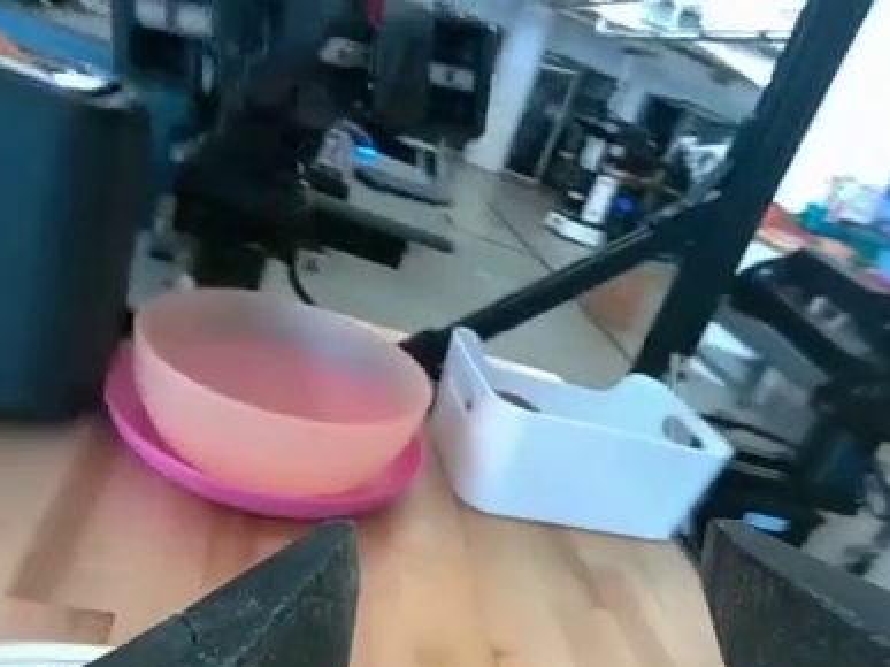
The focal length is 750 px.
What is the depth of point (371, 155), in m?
1.25
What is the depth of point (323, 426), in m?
0.38
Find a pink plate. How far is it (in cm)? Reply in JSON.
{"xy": [380, 493], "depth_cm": 42.7}
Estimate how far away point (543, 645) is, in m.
0.39
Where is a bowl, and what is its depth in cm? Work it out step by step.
Location: (254, 426)
Edge pixels: (135, 349), (410, 441)
Span in pixels = √((410 − 135)² + (441 − 349)²) = 290 px
Real span ≈ 15.0 cm
Distance from the camera = focal length × real span ÷ span in pixels = 750 × 15.0 ÷ 290 = 38.8 cm
